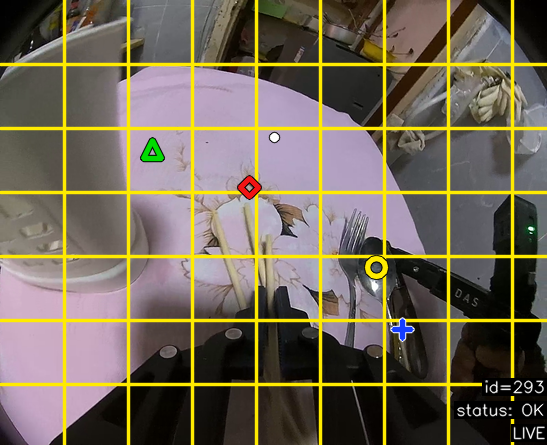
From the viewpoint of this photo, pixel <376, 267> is 17 cm away.
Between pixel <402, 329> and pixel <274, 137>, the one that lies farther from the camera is pixel <274, 137>.
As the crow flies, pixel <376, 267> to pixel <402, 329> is 7 cm.
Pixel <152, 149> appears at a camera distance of 15 cm.
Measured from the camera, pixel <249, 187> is 17 cm away.
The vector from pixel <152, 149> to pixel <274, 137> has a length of 13 cm.
